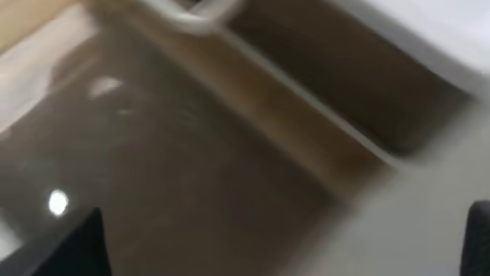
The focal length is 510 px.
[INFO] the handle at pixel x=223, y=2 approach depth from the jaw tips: 0.412 metres
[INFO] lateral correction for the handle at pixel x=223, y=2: left
